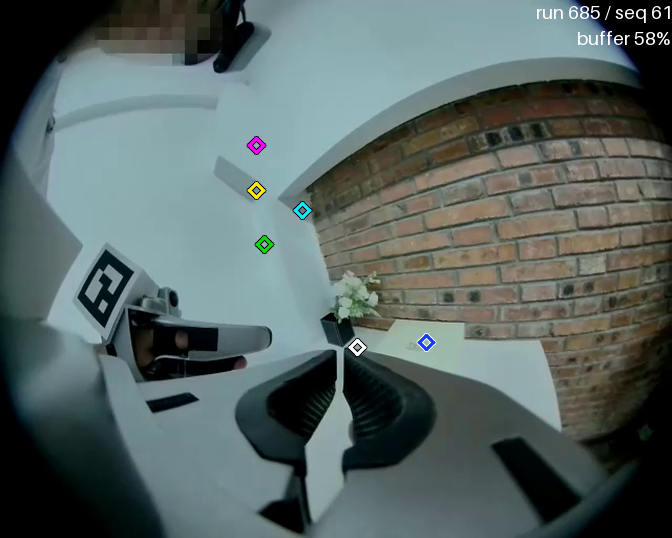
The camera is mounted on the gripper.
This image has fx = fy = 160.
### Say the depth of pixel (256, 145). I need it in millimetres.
540 mm

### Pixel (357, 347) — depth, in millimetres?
587 mm

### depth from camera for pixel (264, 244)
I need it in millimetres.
655 mm

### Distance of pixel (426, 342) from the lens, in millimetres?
410 mm

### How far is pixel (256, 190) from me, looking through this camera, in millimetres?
650 mm

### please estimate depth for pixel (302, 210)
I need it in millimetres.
736 mm

